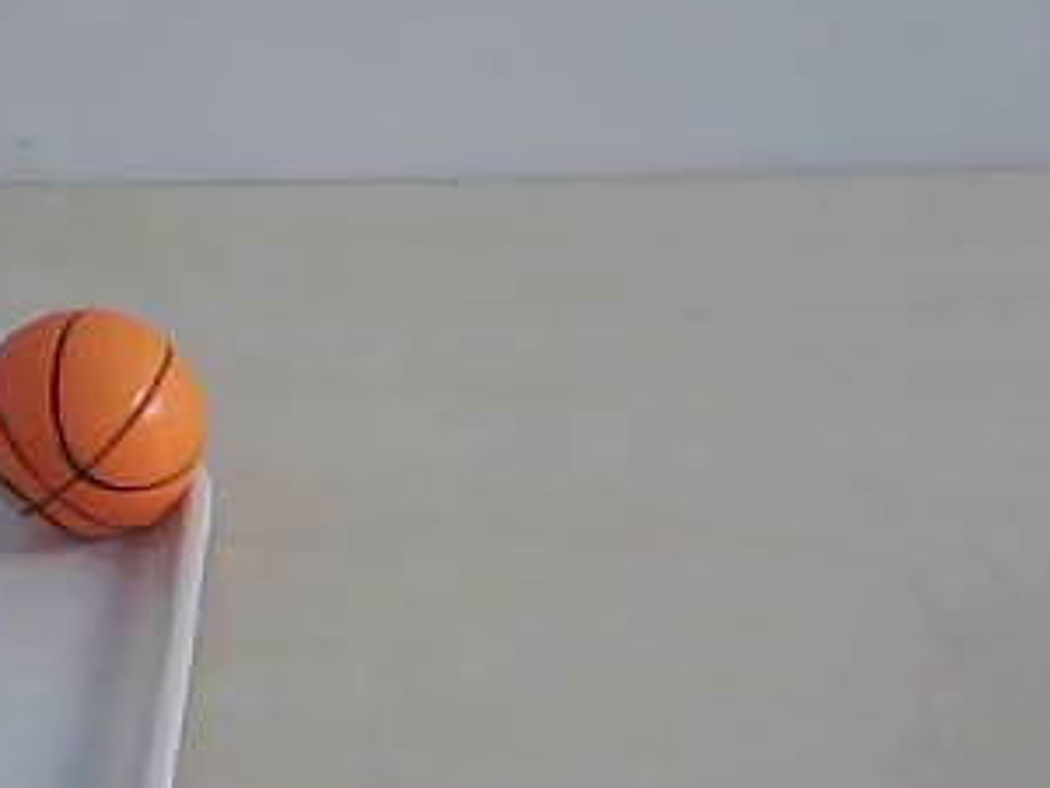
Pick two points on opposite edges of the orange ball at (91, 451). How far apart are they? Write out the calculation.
Physical span ≈ 5.6 cm
Edges: (91, 309), (91, 534)
Span in pixels = 534 − 309 = 225 px
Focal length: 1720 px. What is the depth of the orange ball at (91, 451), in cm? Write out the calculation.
Depth = focal length × physical span / span in pixels = 1720 × 5.6 / 225 = 42.8 cm
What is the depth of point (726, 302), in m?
0.57
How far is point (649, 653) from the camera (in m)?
0.42
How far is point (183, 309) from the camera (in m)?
0.57
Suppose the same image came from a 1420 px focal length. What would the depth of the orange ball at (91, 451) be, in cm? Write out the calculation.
Depth = focal length × physical span / span in pixels = 1420 × 5.6 / 225 = 35.3 cm
